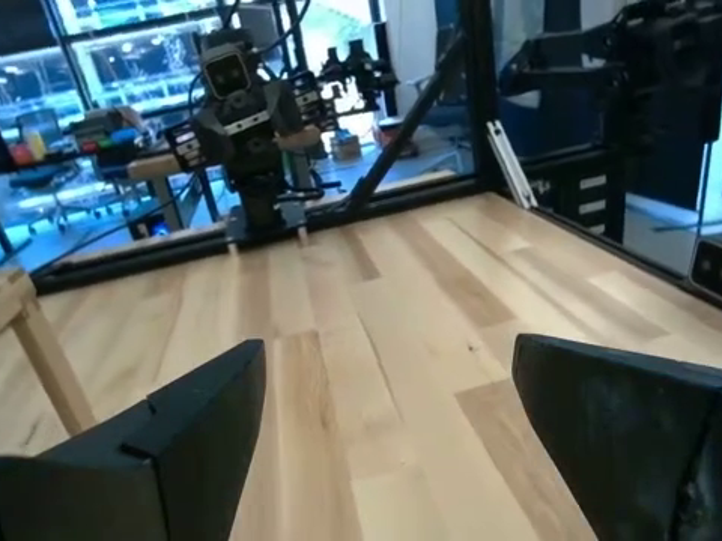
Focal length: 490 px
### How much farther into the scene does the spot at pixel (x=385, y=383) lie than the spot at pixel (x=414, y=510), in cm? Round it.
11

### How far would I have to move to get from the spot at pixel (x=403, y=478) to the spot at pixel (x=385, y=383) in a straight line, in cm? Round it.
10

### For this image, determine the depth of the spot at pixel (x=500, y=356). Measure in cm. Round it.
40

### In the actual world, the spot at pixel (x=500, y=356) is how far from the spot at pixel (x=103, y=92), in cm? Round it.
440

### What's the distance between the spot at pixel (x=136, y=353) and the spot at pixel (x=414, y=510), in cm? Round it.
35

